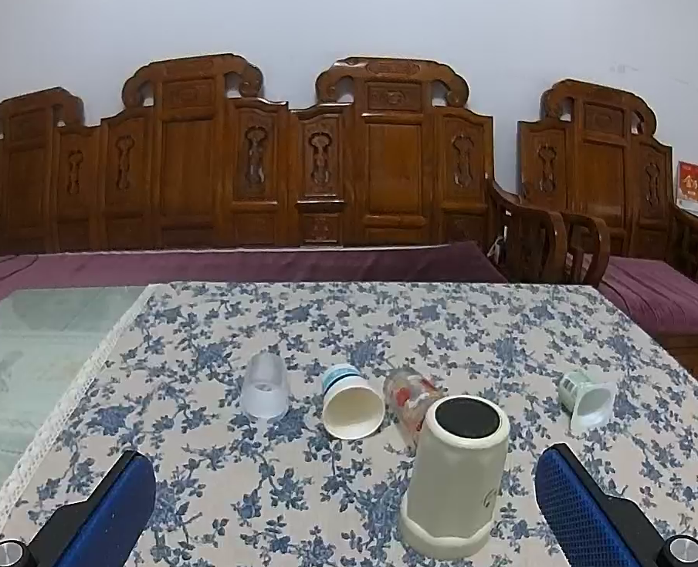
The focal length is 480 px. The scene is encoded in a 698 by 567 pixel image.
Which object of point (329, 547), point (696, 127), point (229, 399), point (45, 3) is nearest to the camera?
point (329, 547)

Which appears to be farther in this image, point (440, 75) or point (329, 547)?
point (440, 75)

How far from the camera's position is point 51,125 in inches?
60.11

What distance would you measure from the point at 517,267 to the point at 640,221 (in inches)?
29.99

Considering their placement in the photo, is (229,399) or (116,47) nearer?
(229,399)

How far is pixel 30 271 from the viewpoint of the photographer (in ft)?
4.532

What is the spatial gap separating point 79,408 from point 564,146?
170.0 cm

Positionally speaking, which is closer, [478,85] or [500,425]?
[500,425]

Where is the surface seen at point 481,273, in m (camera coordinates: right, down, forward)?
(0.394, -0.033, 1.378)

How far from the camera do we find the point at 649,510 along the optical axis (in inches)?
15.74

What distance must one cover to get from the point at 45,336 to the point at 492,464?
789mm

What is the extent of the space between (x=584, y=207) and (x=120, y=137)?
68.75 inches

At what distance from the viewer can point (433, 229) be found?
1619mm

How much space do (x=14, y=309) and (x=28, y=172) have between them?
1020 mm

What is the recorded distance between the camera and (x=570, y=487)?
0.296 ft

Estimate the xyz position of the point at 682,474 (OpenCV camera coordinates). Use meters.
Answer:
(0.413, 0.226, 0.441)

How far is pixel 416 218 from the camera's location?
1.614 metres

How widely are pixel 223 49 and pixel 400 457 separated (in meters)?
1.538

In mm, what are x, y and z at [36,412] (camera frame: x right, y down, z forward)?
(-438, 172, 541)

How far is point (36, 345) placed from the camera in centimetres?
71.0

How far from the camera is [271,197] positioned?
1.600 metres

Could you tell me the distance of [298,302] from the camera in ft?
2.903

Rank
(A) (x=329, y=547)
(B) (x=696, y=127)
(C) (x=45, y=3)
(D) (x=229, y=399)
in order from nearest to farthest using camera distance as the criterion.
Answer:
(A) (x=329, y=547), (D) (x=229, y=399), (C) (x=45, y=3), (B) (x=696, y=127)
